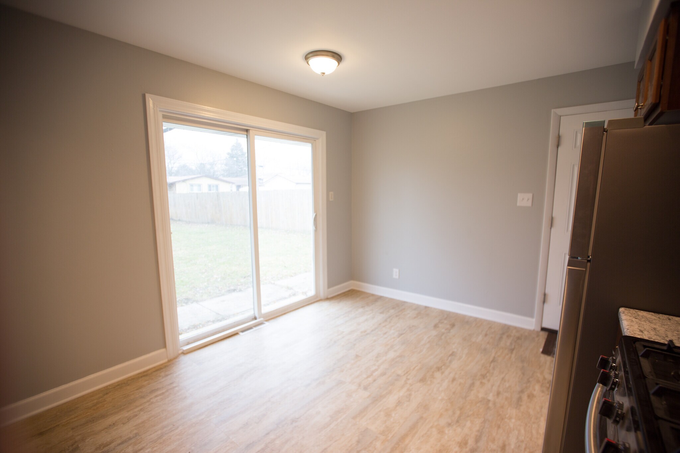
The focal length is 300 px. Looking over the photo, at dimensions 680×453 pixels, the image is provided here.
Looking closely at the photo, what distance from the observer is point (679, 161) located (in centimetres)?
106

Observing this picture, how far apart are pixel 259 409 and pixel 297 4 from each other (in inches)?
98.1

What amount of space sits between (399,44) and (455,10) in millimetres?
480

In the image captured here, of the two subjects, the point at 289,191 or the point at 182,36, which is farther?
the point at 289,191

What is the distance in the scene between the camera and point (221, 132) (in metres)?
2.78

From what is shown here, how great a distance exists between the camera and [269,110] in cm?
305

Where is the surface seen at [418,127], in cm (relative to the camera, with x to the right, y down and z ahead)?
(94, -119, 355)

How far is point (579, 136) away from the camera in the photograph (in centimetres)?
273

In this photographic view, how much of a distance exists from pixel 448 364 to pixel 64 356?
110 inches

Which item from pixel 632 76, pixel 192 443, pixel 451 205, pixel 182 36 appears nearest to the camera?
pixel 192 443

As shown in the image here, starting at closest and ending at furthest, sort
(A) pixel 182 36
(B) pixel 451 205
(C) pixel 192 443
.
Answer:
(C) pixel 192 443, (A) pixel 182 36, (B) pixel 451 205

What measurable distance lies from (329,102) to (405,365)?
9.71ft

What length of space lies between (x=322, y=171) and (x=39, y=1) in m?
2.60

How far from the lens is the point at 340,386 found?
7.13ft

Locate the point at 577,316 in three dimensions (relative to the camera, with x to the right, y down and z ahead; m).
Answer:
(1.02, 0.39, 1.28)

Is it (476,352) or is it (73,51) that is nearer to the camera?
(73,51)

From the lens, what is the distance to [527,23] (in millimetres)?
1855

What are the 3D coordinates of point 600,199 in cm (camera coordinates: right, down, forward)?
(104, -11, 119)

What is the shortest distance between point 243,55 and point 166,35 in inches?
20.5

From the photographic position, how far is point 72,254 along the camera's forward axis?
1.98 m

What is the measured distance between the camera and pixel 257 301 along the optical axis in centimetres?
317

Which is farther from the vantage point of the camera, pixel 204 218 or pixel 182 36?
pixel 204 218

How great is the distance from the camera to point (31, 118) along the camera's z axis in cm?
179
